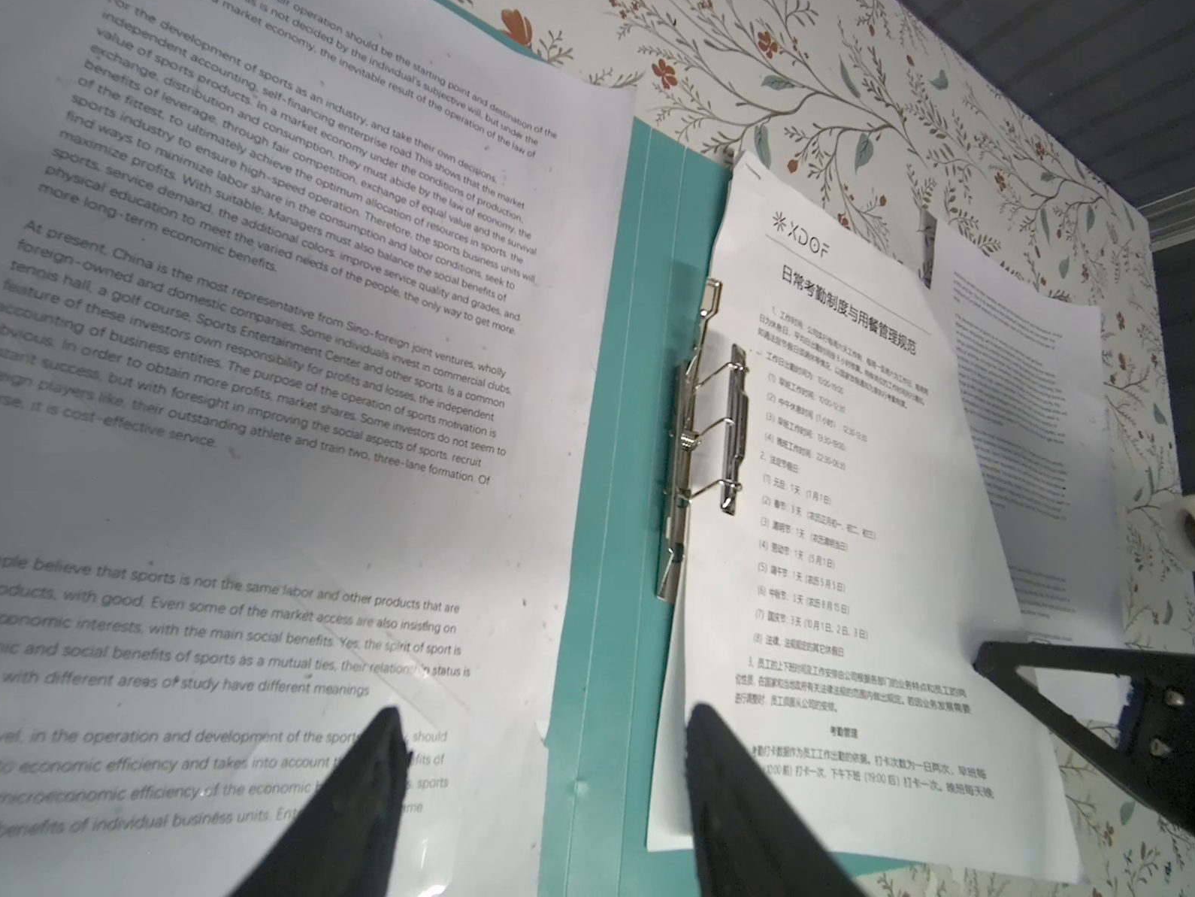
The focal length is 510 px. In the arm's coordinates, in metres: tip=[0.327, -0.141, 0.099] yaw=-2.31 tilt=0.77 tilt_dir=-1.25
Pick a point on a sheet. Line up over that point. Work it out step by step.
Sheet: pixel (219, 246)
Where the gripper would land: (431, 656)
Gap right in the picture: about -0.070 m
Gap up in the picture: about 0.119 m
Picture right, in the arm's axes = (cos(yaw), sin(yaw)) = (cos(-2.31), sin(-2.31)) = (-0.674, -0.739)
Picture up, in the arm's axes = (-sin(yaw), cos(yaw)) = (0.739, -0.674)
Move = gap right * picture right + gap up * picture up = -0.070 * (-0.674, -0.739) + 0.119 * (0.739, -0.674) = (0.135, -0.028) m
Target = tip + move = (0.327, -0.141) + (0.135, -0.028) = (0.462, -0.169) m
Distance to move = sqrt(0.135^2 + (-0.028)^2) = 0.138 m
Lined up to begin with (within 0.02 m)? 0.138 >= 0.02, so no
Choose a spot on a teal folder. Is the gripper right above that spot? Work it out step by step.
Teal folder: pixel (675, 190)
Where the gripper would land: (431, 656)
Gap right in the picture: about 0.110 m
Gap up in the picture: about 0.190 m
Picture right, in the arm's axes = (cos(yaw), sin(yaw)) = (cos(-2.31), sin(-2.31)) = (-0.674, -0.739)
Picture up, in the arm's axes = (-sin(yaw), cos(yaw)) = (0.739, -0.674)
Move = gap right * picture right + gap up * picture up = 0.110 * (-0.674, -0.739) + 0.190 * (0.739, -0.674) = (0.066, -0.209) m
Target = tip + move = (0.327, -0.141) + (0.066, -0.209) = (0.393, -0.350) m
Distance to move = sqrt(0.066^2 + (-0.209)^2) = 0.219 m
Lined up (within 0.02 m)? 0.219 >= 0.02, so no
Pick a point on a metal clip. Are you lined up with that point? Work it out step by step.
Metal clip: pixel (685, 437)
Where the gripper would land: (431, 656)
Gap right in the picture: about 0.104 m
Gap up in the picture: about 0.074 m
Picture right, in the arm's axes = (cos(yaw), sin(yaw)) = (cos(-2.31), sin(-2.31)) = (-0.674, -0.739)
Picture up, in the arm's axes = (-sin(yaw), cos(yaw)) = (0.739, -0.674)
Move = gap right * picture right + gap up * picture up = 0.104 * (-0.674, -0.739) + 0.074 * (0.739, -0.674) = (-0.015, -0.127) m
Target = tip + move = (0.327, -0.141) + (-0.015, -0.127) = (0.312, -0.268) m
Distance to move = sqrt((-0.015)^2 + (-0.127)^2) = 0.128 m
Lined up (within 0.02 m)? 0.128 >= 0.02, so no
